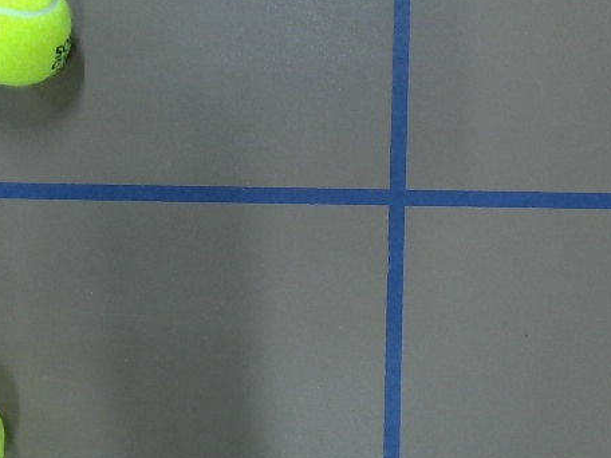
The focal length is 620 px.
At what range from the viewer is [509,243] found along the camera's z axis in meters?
0.39

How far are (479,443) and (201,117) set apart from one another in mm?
269

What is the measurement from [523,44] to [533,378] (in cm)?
20.9

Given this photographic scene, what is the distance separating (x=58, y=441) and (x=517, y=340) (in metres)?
0.29

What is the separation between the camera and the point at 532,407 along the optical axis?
0.38 meters

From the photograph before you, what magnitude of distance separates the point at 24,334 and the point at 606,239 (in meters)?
0.37

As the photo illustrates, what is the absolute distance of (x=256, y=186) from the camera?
0.39 metres

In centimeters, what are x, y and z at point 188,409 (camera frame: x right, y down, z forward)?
(-7.4, 11.3, 38.3)

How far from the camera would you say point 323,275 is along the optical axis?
0.39 metres

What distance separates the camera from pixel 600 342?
382 millimetres

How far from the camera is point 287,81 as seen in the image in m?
0.39

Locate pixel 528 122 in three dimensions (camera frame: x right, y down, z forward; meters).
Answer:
(0.139, -0.066, 0.389)

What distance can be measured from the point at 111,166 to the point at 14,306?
0.352 ft

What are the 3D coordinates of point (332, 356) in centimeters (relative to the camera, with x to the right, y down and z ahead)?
(1.7, 8.0, 38.4)

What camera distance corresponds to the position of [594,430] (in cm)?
38.0

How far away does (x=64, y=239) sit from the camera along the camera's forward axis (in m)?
0.39

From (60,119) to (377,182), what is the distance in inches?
7.99

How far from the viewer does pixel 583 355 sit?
382mm
